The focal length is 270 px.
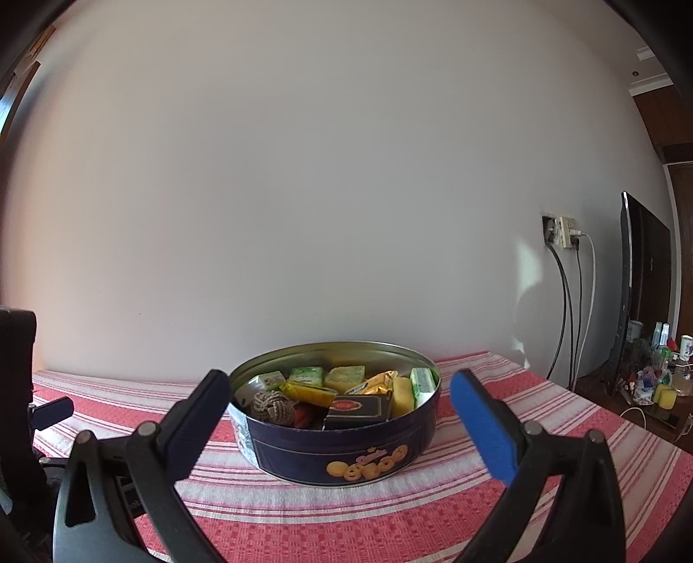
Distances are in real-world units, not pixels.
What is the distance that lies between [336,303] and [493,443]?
1.213ft

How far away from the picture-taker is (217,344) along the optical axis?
0.401 metres

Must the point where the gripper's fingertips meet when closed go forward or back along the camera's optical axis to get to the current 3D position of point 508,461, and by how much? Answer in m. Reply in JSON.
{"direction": "back", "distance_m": 0.076}

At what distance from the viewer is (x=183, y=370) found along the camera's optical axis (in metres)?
0.394

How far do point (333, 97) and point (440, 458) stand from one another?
54.6 cm

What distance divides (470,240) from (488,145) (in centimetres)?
23.1

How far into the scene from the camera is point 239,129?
14.25 inches

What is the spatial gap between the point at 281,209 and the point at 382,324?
0.250 metres

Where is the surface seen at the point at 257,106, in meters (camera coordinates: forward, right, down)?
(0.361, -0.146, -0.317)

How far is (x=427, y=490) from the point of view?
0.172m

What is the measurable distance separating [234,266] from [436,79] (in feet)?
1.834

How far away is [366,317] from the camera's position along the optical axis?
440 mm

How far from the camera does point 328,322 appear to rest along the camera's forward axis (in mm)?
429

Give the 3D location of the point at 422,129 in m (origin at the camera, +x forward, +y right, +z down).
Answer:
(0.420, 0.151, -0.305)

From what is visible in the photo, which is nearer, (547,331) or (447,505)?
(447,505)

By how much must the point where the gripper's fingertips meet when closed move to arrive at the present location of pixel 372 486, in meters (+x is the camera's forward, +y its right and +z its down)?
(0.056, 0.025, 0.132)

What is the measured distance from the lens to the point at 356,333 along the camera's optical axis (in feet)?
1.443

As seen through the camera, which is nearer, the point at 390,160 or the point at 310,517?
the point at 310,517

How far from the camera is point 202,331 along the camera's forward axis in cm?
39.5

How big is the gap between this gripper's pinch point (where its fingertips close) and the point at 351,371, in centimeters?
28.0

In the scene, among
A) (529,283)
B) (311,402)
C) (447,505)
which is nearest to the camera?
(447,505)

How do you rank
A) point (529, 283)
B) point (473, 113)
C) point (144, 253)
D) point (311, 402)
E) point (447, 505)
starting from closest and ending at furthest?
point (447, 505) → point (311, 402) → point (144, 253) → point (473, 113) → point (529, 283)

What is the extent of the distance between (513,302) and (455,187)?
27.9 cm

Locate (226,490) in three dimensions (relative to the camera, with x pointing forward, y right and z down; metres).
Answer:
(0.172, -0.102, 0.175)

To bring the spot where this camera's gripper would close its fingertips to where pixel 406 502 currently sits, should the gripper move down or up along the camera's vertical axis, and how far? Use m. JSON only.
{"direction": "down", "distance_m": 0.134}

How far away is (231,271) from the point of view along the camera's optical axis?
393mm

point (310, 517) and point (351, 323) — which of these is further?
point (351, 323)
